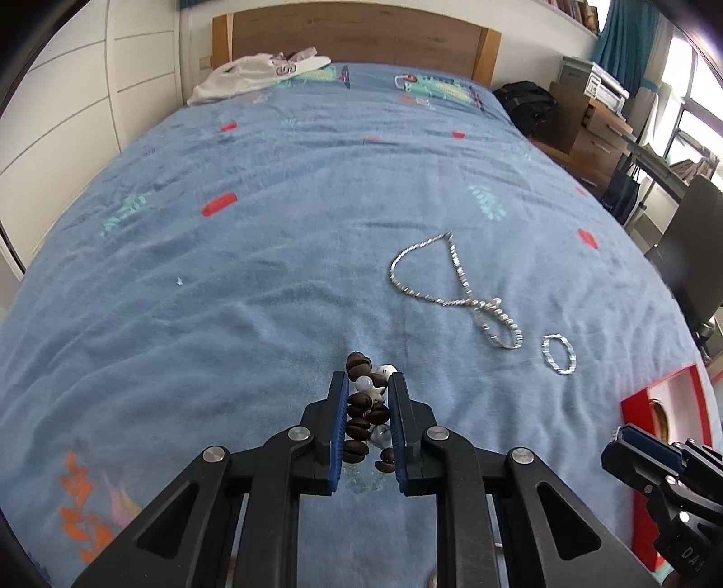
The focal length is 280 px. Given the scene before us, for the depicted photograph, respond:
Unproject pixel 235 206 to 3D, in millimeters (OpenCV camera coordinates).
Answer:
(-152, -117, 279)

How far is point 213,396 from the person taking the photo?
0.157 m

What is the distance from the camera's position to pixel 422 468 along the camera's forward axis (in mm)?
67

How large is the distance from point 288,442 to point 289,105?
0.830 meters

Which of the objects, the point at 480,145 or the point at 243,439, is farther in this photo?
the point at 480,145

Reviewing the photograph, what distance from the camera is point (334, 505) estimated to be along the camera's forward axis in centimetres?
13.1

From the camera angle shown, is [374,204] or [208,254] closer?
[208,254]

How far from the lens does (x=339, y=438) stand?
0.083 m

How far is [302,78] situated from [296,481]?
1227 millimetres

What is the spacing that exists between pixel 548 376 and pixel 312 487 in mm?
206

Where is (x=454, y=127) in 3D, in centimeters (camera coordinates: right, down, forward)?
(23.1, -47.6, 59.7)

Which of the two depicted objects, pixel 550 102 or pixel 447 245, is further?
pixel 550 102

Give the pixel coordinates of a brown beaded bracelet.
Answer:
(361, 415)

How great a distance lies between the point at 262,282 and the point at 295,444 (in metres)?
0.168

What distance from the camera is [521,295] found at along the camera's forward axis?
0.788 ft

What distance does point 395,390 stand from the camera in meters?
0.104

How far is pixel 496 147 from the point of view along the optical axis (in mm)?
546

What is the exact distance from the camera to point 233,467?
6.7cm
